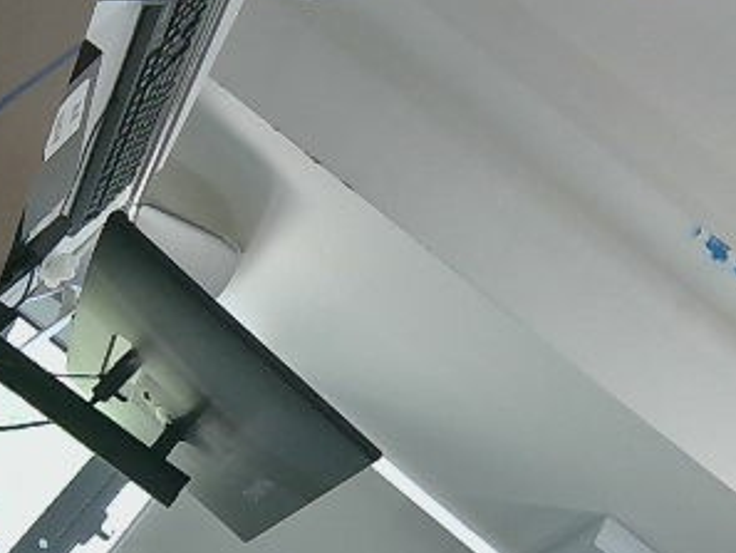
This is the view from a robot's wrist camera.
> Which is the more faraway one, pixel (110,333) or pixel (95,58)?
Pixel (110,333) is the more distant one.
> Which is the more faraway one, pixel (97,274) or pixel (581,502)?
Pixel (581,502) is the more distant one.
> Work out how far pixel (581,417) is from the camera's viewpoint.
Maybe 2.48 metres.
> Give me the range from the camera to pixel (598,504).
Roughly 2.63 metres from the viewpoint.
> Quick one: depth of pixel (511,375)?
Close to 2.50 metres.
